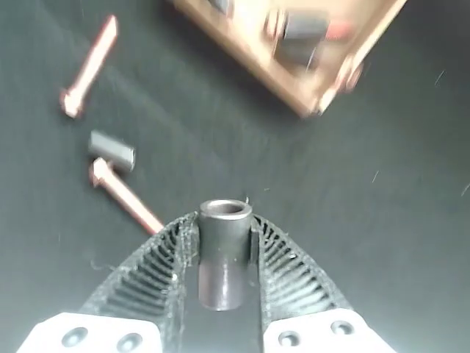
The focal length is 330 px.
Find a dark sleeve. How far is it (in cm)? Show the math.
Pixel: (224, 269)
Opposite edges: (225, 199), (225, 310)
Size in the image = 310 - 199 = 111 px
Actual size: about 4.0 cm
Depth = focal length * actual size / size in the image = 330 * 4.0 / 111 = 11.9 cm
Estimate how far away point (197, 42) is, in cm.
27.2
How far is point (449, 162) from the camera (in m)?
0.296
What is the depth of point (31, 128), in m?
0.258
